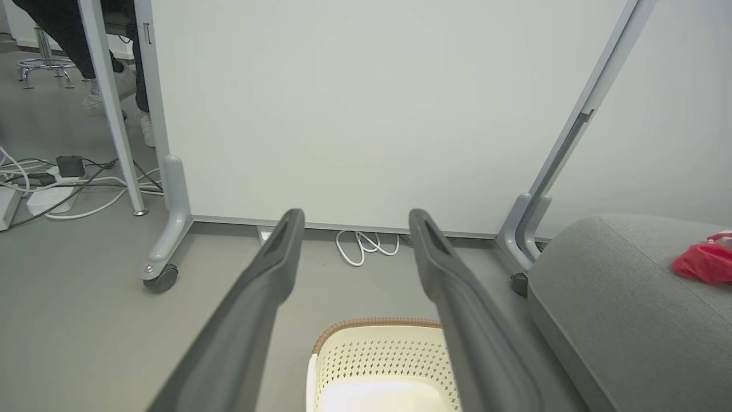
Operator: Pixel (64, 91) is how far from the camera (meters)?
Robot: 1.443 m
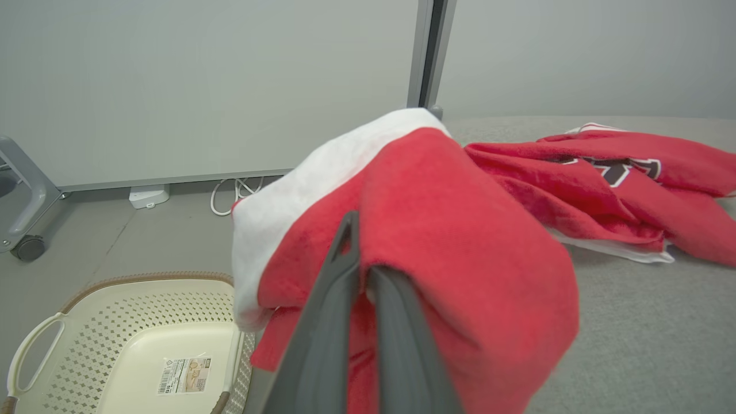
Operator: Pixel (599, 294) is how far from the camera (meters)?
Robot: 0.202 m
